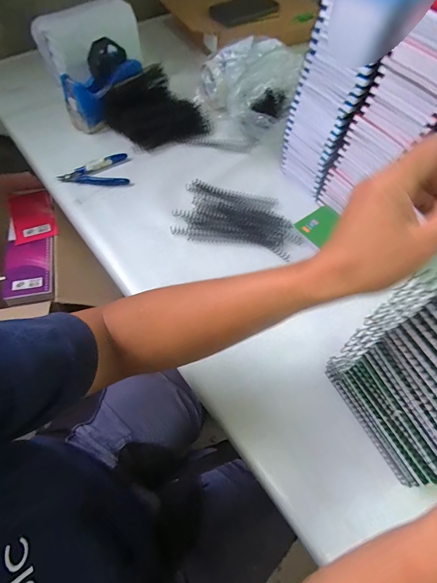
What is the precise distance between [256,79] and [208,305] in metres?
0.48

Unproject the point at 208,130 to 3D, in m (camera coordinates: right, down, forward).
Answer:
(-0.020, -0.322, 0.625)

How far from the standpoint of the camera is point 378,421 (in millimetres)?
326

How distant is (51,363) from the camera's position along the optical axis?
0.24 m

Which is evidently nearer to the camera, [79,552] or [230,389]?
[79,552]

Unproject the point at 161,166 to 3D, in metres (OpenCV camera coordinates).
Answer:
(-0.106, -0.232, 0.583)

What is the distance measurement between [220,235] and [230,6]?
0.64m

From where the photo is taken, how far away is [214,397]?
1.277 ft

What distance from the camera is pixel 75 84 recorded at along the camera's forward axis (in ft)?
1.81

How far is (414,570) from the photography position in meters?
0.20

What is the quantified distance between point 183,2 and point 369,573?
3.878ft

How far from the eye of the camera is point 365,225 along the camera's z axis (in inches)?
8.27

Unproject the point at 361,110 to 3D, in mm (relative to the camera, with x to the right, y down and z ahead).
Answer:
(187, -237, 411)

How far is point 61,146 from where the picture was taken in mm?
613

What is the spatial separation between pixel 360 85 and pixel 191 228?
29.6 centimetres

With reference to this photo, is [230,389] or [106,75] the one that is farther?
[106,75]

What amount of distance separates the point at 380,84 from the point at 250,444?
464 millimetres

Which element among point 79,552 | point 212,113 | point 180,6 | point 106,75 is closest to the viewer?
point 79,552

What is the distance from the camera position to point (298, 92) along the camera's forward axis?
46.2cm

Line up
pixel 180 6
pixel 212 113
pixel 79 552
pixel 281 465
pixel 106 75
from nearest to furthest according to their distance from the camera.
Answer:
pixel 79 552 → pixel 281 465 → pixel 106 75 → pixel 212 113 → pixel 180 6

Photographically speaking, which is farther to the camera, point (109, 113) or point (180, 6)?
point (180, 6)

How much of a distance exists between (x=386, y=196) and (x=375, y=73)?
0.892 feet

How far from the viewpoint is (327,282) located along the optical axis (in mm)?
222
